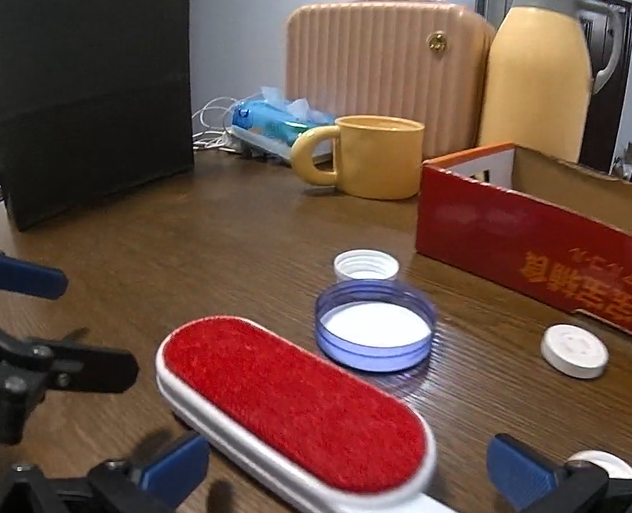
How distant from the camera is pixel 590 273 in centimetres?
23.8

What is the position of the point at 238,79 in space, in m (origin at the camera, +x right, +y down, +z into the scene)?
(-0.717, -1.642, 3.660)

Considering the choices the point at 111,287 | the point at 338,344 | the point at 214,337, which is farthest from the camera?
the point at 111,287

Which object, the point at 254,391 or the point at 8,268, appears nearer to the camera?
the point at 254,391

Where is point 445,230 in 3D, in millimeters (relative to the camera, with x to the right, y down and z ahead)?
(94, -21, 307)

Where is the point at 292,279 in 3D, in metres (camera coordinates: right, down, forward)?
(-0.016, 0.015, 0.295)

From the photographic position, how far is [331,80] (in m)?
0.611

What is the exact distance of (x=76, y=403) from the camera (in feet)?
0.608

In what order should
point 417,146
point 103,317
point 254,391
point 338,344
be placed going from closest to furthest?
1. point 254,391
2. point 338,344
3. point 103,317
4. point 417,146

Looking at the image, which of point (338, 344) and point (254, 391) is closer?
point (254, 391)

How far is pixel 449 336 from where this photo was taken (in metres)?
0.237

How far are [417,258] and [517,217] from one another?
89mm

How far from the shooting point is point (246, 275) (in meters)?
0.299

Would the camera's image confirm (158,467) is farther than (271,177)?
No

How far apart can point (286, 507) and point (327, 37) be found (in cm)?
61.7

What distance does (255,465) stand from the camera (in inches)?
5.48

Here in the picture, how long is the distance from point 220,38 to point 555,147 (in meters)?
3.893

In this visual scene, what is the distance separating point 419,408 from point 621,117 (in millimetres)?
4745

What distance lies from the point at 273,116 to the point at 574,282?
0.432m

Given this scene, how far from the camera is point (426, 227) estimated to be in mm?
318

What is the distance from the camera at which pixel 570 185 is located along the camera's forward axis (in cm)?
42.2

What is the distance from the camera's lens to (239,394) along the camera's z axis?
0.508 ft

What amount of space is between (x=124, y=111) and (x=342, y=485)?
496 mm
